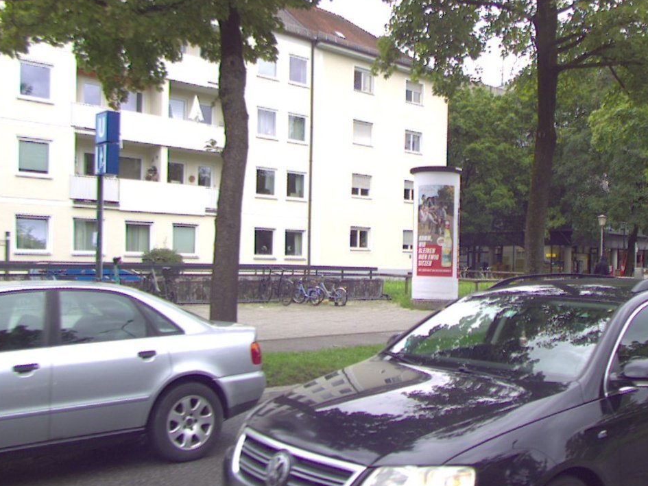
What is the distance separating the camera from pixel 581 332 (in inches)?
188

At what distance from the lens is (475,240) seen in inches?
2276

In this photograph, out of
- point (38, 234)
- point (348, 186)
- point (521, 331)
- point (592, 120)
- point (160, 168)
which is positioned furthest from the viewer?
point (348, 186)

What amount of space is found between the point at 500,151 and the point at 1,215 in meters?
30.7

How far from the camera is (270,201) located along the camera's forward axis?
34.6 metres

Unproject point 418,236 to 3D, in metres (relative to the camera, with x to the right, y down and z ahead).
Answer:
(2.78, -0.19, 19.74)

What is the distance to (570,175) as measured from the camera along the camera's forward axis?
147 ft

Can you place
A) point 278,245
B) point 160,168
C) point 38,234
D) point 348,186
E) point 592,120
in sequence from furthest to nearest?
point 348,186 → point 278,245 → point 160,168 → point 38,234 → point 592,120

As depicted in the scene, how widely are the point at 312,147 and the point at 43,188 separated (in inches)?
543

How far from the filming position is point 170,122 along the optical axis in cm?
3107

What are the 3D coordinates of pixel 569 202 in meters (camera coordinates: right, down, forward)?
(16.90, -2.66, 45.96)

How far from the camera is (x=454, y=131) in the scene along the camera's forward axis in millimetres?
45805

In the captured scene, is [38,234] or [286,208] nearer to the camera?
[38,234]

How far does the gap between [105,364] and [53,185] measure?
24.9 metres

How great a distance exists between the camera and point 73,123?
28.5 m

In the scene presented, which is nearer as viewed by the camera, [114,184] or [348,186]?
[114,184]

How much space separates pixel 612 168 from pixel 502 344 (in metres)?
41.3

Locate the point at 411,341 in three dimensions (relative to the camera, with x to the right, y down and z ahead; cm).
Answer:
(58, 62, 443)

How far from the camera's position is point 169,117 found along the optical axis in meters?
31.1

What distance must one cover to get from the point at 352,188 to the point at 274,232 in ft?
18.6

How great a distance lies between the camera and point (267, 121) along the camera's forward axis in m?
35.1

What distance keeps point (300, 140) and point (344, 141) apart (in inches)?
120

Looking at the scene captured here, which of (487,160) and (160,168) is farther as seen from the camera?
(487,160)
